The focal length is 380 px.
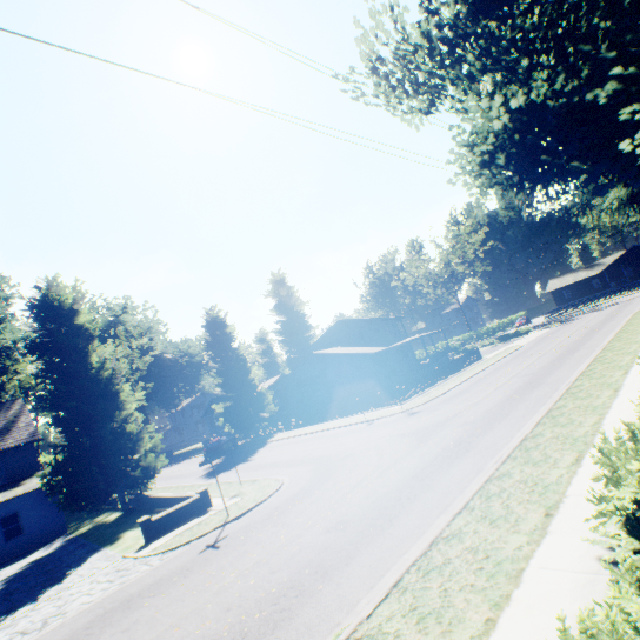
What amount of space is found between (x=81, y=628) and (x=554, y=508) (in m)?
11.3

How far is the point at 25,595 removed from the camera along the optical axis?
44.9 ft

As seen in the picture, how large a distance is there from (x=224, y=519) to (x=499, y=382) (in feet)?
54.1

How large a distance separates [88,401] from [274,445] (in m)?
13.8

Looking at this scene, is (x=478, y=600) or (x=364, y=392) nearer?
(x=478, y=600)

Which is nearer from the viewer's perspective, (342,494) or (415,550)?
(415,550)

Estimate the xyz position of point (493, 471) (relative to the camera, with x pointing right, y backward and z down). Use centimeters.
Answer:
(441, -931, 386)

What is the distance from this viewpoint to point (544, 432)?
10745 mm

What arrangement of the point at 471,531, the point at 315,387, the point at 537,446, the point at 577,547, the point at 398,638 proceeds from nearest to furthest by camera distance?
the point at 398,638 → the point at 577,547 → the point at 471,531 → the point at 537,446 → the point at 315,387

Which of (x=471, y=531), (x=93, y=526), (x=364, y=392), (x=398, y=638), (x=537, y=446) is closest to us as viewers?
(x=398, y=638)

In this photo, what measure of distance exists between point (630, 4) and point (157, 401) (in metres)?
79.9

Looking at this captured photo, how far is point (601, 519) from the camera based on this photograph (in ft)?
19.4

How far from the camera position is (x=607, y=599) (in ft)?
13.1

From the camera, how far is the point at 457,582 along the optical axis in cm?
563

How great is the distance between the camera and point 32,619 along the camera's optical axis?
35.4 ft

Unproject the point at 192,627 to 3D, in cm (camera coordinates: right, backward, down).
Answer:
(-256, -730, 620)

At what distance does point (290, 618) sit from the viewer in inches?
255

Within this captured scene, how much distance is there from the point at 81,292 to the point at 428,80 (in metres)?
24.5

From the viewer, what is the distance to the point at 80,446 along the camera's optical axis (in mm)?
22232

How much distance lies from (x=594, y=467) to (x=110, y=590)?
44.1ft

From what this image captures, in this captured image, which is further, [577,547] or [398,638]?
[577,547]

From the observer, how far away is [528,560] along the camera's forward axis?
5552 millimetres

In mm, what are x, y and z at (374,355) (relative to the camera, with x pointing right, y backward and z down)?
(5946, -40430, 4000)
